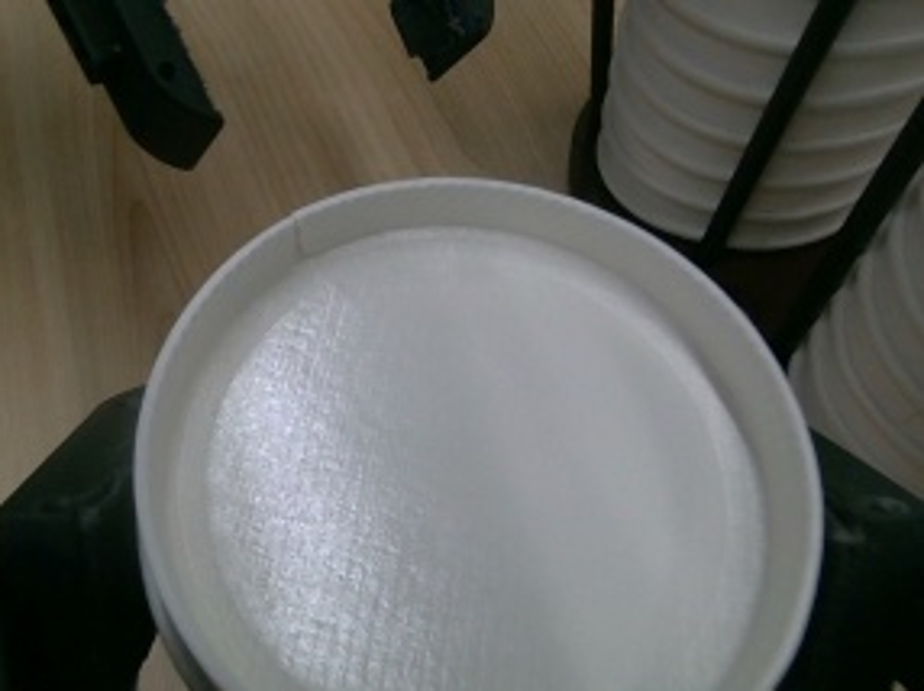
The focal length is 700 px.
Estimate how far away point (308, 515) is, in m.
0.078
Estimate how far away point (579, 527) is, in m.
0.078
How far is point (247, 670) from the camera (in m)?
0.070
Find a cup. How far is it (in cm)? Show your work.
Position in the image: (479, 485)
Endpoints: (137, 476), (815, 476)
Size in the image = 815 − 137 = 678 px
Physical size ≈ 7.2 cm
Depth = focal length × physical size ÷ size in the image = 700 × 7.2 ÷ 678 = 7.4 cm
